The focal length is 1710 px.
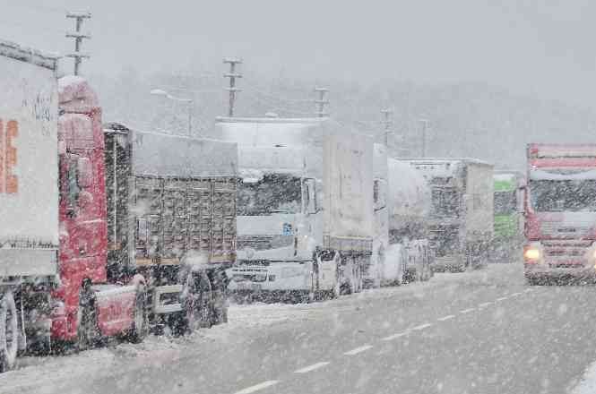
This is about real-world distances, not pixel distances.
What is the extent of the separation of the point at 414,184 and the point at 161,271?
28.4m

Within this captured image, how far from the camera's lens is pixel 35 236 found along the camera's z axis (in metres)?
20.7

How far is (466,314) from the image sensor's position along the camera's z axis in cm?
3221

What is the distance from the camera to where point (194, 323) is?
2760 centimetres

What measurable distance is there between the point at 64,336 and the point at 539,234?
2597 centimetres

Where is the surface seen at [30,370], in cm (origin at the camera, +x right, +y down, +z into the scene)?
(-316, 205, 2004)

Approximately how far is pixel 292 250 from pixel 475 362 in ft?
50.0

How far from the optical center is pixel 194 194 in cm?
2758

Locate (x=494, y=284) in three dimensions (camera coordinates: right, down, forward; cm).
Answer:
(552, 246, 4865)

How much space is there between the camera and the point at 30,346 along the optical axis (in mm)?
23432

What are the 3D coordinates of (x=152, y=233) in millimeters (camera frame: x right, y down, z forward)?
(-2162, 542, 25371)

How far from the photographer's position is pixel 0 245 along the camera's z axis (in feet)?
64.0

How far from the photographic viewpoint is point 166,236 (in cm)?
2602

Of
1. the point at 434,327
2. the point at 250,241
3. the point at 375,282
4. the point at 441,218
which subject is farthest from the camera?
the point at 441,218

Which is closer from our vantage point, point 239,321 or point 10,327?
point 10,327

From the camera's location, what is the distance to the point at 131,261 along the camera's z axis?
80.3ft

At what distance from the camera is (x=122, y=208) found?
80.1ft

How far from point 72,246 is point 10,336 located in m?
2.40

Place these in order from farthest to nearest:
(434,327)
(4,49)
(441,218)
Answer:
(441,218) > (434,327) > (4,49)

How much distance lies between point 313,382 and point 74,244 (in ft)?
17.3

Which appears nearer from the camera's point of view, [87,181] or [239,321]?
[87,181]

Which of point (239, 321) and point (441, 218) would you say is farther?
point (441, 218)

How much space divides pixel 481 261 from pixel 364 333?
4074 cm
